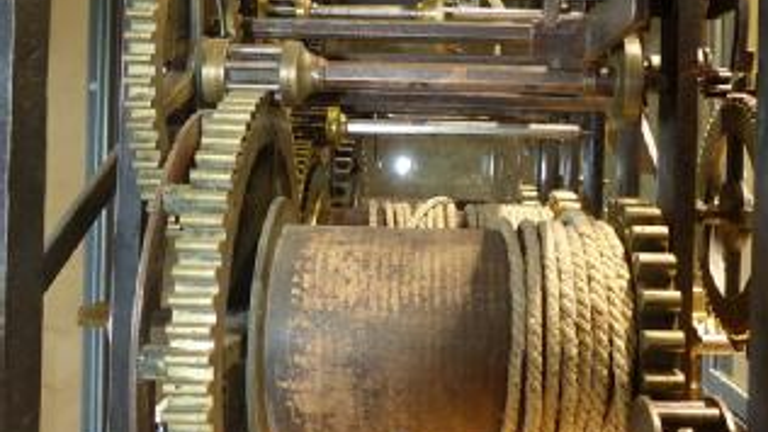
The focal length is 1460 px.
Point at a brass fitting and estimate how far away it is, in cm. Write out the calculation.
Position in the image: (628, 81)
Opposite edges: (625, 120), (630, 35)
Span in the image = √((630 - 625)² + (120 - 35)²) = 85 px
Real span ≈ 8.6 cm
Distance = focal length × real span / span in the image = 1460 × 8.6 / 85 = 147.7 cm
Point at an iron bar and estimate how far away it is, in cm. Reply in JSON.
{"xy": [127, 171], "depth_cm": 151.4}
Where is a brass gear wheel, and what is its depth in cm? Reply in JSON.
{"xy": [217, 348], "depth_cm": 113.4}
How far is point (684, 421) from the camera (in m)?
1.213
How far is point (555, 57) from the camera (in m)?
1.552
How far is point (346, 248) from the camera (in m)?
1.316
